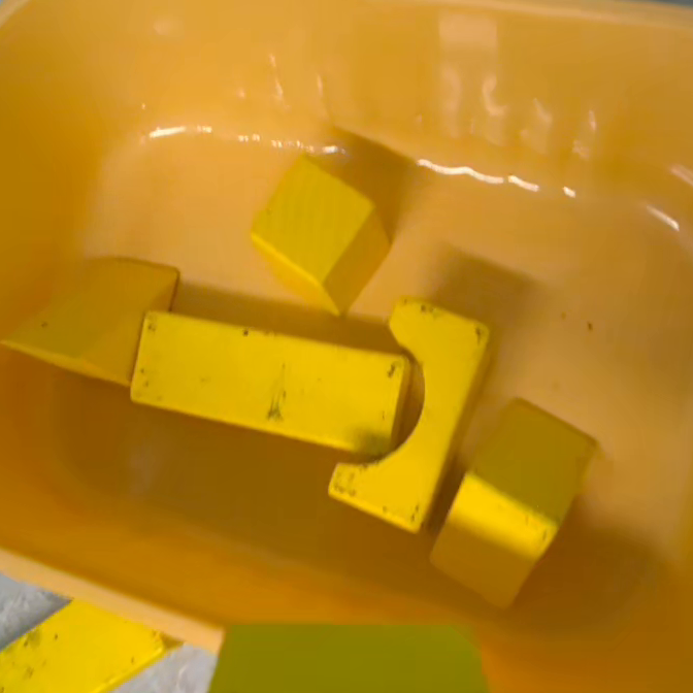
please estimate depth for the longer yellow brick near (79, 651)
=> Roughly 0.228 m.
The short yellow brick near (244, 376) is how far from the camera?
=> Roughly 0.219 m.
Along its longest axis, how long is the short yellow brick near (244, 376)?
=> Roughly 0.087 m.
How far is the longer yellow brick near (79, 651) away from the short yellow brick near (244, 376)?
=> Roughly 0.100 m.
